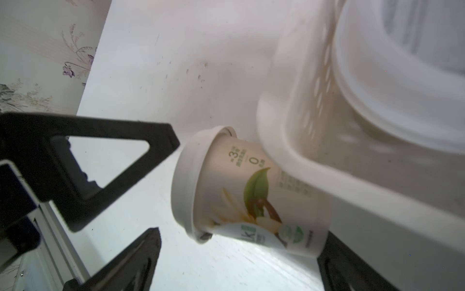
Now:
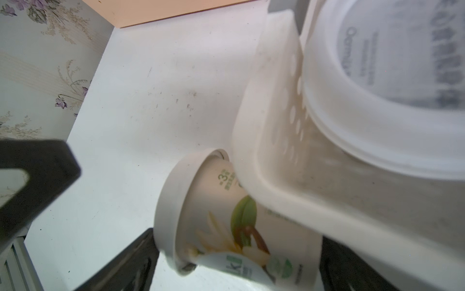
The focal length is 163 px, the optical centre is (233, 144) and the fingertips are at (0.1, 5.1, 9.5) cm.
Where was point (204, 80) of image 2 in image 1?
[216, 49]
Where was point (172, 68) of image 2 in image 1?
[181, 34]
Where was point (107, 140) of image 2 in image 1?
[118, 111]
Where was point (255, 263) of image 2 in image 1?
[268, 231]
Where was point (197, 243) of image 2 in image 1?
[213, 215]
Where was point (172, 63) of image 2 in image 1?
[182, 29]
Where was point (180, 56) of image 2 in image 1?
[190, 21]
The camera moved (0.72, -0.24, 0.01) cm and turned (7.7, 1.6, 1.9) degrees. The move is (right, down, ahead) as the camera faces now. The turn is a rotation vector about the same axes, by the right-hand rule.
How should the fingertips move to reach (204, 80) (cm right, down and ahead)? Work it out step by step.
Match in image 1: (216, 49)
Lens distortion: small
Without the rotation = (216, 49) rotated by (-7.7, -1.6, -1.9) degrees = (210, 77)
Disparity in x = 210 - 204 = 6 px, too small to triangulate
Depth ≈ 18.9 cm
Right of the camera ≈ -3.4 cm
Down from the camera ≈ -6.9 cm
From the fingertips = (right, down, depth) - fingertips = (-3.4, -6.9, 18.9) - (0.1, 5.1, 9.5) = (-3.5, -12.0, 9.4) cm
Would the fingertips close on that exact spot? no
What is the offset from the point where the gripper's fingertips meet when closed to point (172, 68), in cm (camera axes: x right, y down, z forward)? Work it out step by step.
Match in image 1: (181, 34)
Lens distortion: small
Without the rotation = (181, 34) rotated by (-7.7, -1.6, -1.9) degrees = (177, 64)
Disparity in x = 177 - 172 = 5 px, too small to triangulate
Depth ≈ 22.2 cm
Right of the camera ≈ -8.4 cm
Down from the camera ≈ -9.7 cm
From the fingertips = (right, down, depth) - fingertips = (-8.4, -9.7, 22.2) - (0.1, 5.1, 9.5) = (-8.5, -14.8, 12.7) cm
Would the fingertips close on that exact spot? no
